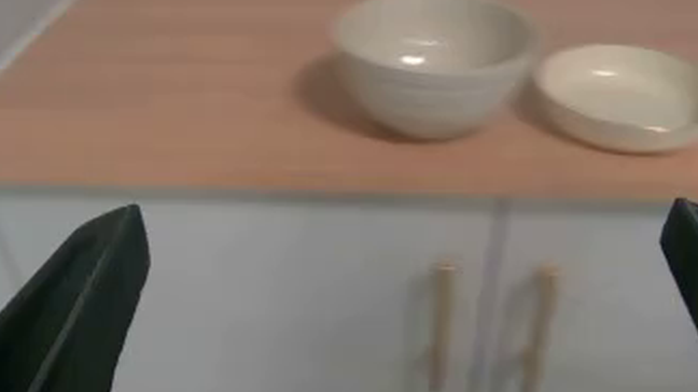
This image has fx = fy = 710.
The depth at the spot at (468, 57) is 21.6 in.
From the lens, the spot at (444, 18) is about 21.5 in away.
Of the two, the spot at (638, 72) and the spot at (615, 190), the farther is the spot at (638, 72).
Relative to the camera, the spot at (162, 257) sits at a depth of 20.1 in.
